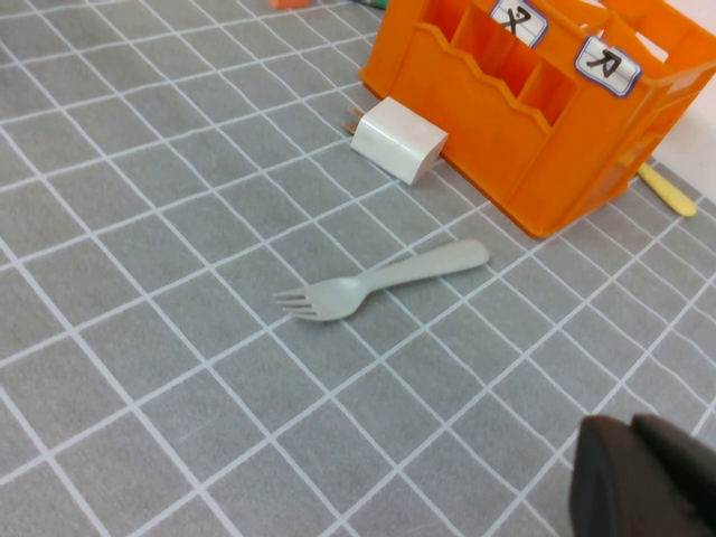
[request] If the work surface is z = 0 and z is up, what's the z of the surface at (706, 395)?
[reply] 0.0 in
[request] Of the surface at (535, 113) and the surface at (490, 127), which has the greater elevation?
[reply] the surface at (535, 113)
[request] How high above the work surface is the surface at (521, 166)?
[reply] 1.4 in
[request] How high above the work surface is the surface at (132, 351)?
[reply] 0.0 in
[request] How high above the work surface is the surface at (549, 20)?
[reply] 4.5 in
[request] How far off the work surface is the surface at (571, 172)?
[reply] 2.0 in
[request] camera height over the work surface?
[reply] 10.4 in
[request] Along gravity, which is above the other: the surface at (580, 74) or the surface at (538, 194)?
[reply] the surface at (580, 74)
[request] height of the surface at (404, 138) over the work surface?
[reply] 1.0 in
